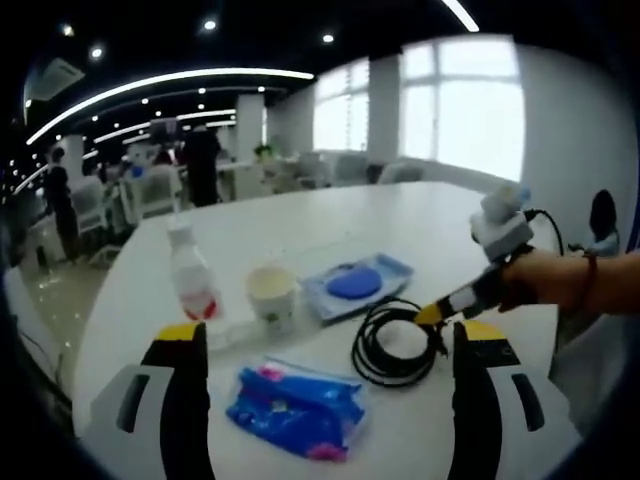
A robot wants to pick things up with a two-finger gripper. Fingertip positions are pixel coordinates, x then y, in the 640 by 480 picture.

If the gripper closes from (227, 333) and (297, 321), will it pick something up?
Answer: No

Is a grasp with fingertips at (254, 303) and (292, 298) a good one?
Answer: No

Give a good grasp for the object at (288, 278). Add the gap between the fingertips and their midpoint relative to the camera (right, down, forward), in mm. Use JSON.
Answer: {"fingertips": [[241, 302], [303, 294]], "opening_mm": 87, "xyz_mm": [-75, 88, 274]}

